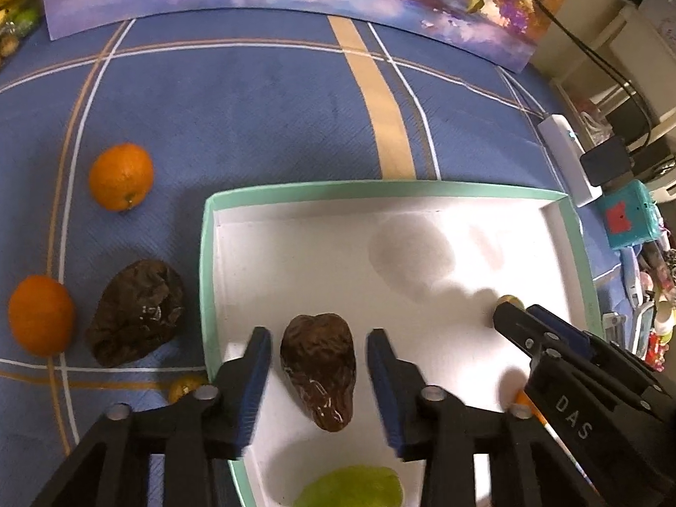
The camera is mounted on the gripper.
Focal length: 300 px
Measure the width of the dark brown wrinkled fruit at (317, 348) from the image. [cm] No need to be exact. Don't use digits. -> three centimetres
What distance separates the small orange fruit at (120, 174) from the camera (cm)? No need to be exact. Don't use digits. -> eleven centimetres
